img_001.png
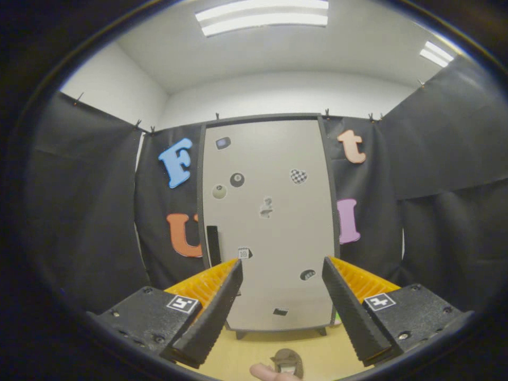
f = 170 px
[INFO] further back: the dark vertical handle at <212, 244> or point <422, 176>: Point <422, 176>.
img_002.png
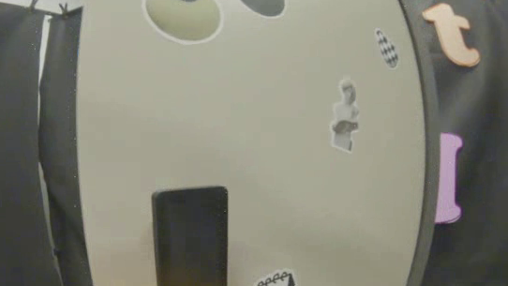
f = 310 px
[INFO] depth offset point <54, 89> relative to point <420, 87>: 677 mm.
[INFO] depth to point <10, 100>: 870 mm.
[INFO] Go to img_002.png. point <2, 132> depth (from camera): 831 mm.
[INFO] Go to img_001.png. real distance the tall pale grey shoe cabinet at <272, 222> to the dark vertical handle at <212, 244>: 175 mm.
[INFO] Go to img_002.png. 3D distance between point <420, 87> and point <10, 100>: 1215 mm.
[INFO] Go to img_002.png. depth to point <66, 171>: 968 mm.
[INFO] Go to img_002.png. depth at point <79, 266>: 938 mm.
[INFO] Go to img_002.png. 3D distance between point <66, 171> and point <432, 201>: 1108 mm.
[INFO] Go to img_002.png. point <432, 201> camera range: 329 mm.
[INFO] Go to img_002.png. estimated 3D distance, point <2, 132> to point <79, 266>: 665 mm.
